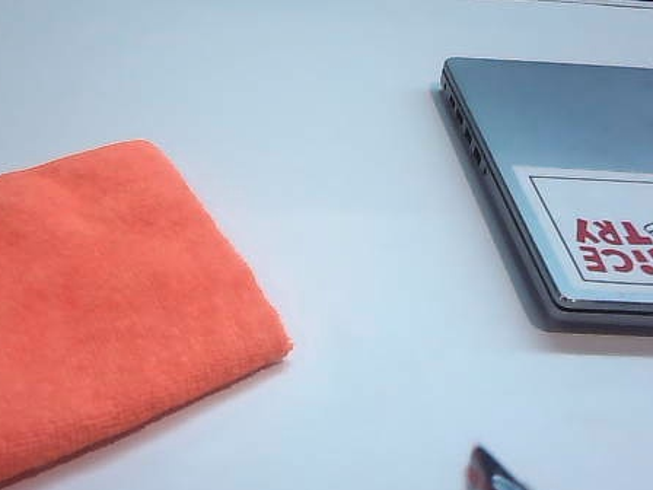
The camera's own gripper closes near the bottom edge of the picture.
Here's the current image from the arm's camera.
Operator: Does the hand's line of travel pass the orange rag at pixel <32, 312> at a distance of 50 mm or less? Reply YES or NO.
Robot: NO.
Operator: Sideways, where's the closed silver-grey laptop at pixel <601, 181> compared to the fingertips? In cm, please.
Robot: 17.7 cm to the right.
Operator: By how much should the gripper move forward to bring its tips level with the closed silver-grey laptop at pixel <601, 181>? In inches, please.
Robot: Around 9.6 in forward.
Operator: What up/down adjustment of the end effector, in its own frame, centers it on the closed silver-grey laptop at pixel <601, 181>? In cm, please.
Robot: Move 7.4 cm down.
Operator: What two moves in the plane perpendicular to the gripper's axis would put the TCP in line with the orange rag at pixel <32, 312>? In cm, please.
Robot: It's 8.3 cm to the left and 7.9 cm down.
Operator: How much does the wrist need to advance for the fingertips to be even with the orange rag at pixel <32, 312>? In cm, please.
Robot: 13.8 cm in the pointing direction.
